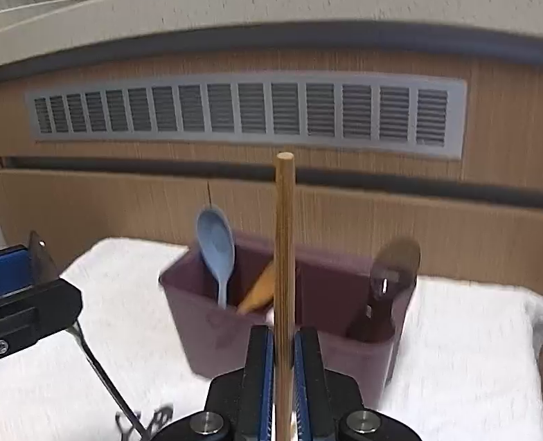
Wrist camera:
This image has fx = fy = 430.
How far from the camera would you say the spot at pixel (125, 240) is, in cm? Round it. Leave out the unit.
58
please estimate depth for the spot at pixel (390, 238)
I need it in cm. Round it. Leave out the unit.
46
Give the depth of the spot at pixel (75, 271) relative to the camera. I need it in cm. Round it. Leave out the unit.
51
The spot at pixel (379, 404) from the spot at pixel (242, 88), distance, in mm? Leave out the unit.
335
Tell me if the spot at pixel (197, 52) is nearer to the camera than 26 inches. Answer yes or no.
Yes
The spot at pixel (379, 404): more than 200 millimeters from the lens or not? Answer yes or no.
Yes
